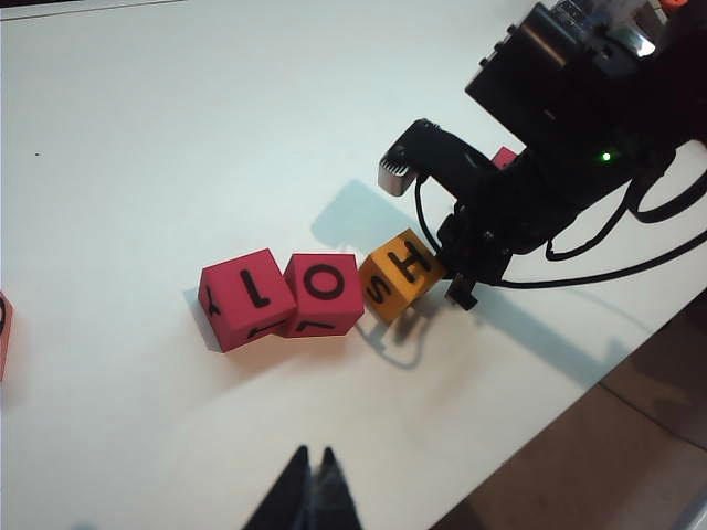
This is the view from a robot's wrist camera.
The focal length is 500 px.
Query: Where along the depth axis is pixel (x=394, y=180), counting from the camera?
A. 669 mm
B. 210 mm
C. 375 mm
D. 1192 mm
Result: C
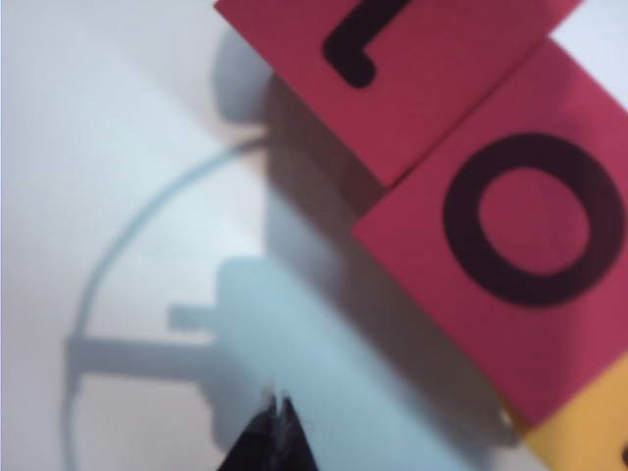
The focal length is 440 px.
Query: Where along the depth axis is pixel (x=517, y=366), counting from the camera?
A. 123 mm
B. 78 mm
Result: B
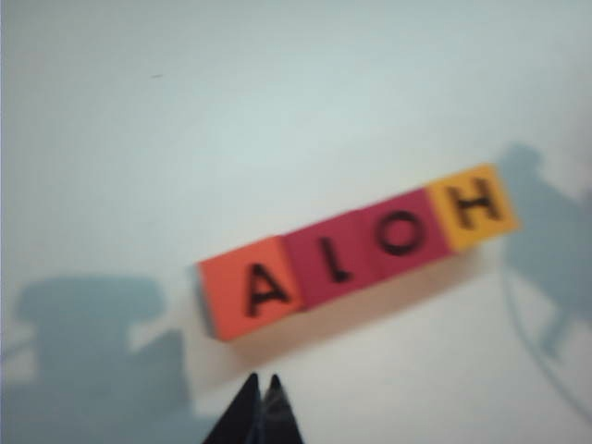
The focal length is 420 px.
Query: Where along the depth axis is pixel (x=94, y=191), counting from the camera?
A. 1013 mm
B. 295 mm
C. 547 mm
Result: B
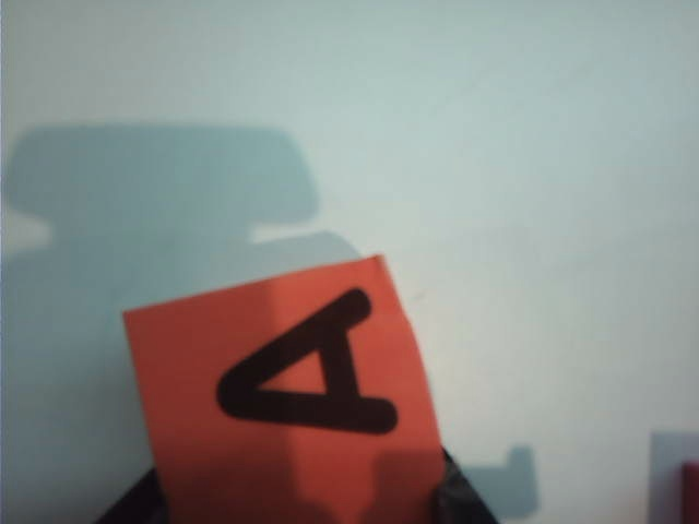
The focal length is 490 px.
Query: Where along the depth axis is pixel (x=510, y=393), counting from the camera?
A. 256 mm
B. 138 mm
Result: B
